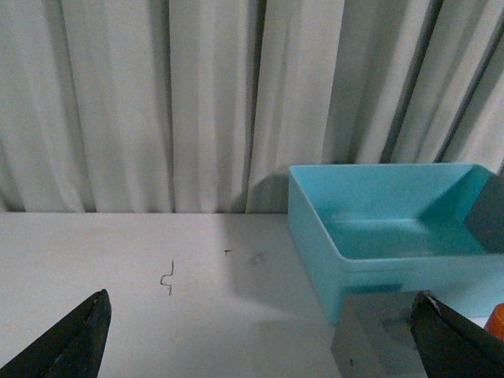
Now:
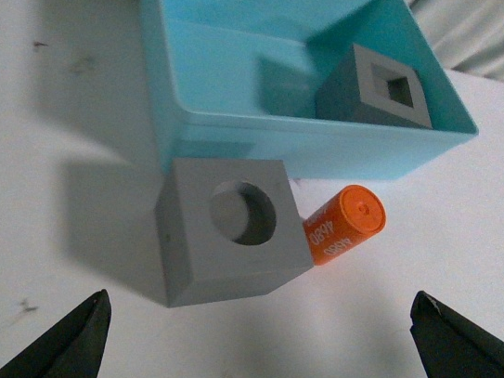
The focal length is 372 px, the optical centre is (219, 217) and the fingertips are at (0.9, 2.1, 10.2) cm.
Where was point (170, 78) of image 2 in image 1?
[329, 245]
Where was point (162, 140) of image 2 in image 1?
[326, 296]
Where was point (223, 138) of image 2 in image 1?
[377, 282]
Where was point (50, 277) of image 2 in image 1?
out of view
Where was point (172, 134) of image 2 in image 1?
[336, 285]
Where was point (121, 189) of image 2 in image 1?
[301, 337]
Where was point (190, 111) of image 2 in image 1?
[351, 261]
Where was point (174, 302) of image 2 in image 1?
out of view
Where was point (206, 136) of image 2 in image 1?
[364, 281]
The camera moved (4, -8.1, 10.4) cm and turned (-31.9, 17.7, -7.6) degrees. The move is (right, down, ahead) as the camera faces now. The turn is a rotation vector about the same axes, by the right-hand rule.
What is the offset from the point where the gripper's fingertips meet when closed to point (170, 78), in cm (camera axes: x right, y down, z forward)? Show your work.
In image 1: (329, 245)
Lens distortion: small
With the camera's turn undone = (329, 245) rotated by (31.9, -17.7, 7.6) degrees = (224, 33)
Parallax in x = 224 − 170 = 54 px
Pixels from centre = 224 − 219 = 5 px
Depth = (focal length × move right − pixels from centre × move ahead) ÷ parallax = (372 × 4 − 5 × 10.4) ÷ 54 = (1488 − 52) ÷ 54 = 1436 ÷ 54 = 26.6 cm
Right of the camera = (x − centre x) × depth ÷ focal length = (170 − 219) × 26.6 ÷ 372 = -3.5 cm
Down from the camera = (y − centre y) × depth ÷ focal length = (78 − 217) × 26.6 ÷ 372 = -9.9 cm
From the fingertips = (right, down, depth) − fingertips = (-3.5, -9.9, 26.6) − (0.9, 2.1, 10.2) = (-4.4, -12.0, 16.4) cm
Between the fingers? no
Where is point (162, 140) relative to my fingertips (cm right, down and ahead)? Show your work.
In image 1: (326, 296)
Lens distortion: small
With the camera's turn undone = (326, 296) rotated by (31.9, -17.7, 7.6) degrees = (210, 88)
Parallax in y = 88 − 140 = -52 px
Pixels from centre = 88 − 217 = -129 px
Depth = (focal length × move down − pixels from centre × move ahead) ÷ parallax = (372 × (-8.1) − (-129) × 10.4) ÷ (-52) = (-3013.2 − (-1341.6)) ÷ (-52) = -1671.6 ÷ (-52) = 32.1 cm
Right of the camera = (x − centre x) × depth ÷ focal length = (162 − 219) × 32.1 ÷ 372 = -4.9 cm
Down from the camera = (y − centre y) × depth ÷ focal length = (140 − 217) × 32.1 ÷ 372 = -6.6 cm
From the fingertips = (right, down, depth) − fingertips = (-4.9, -6.6, 32.1) − (0.9, 2.1, 10.2) = (-5.8, -8.7, 21.9) cm
Between the fingers? no
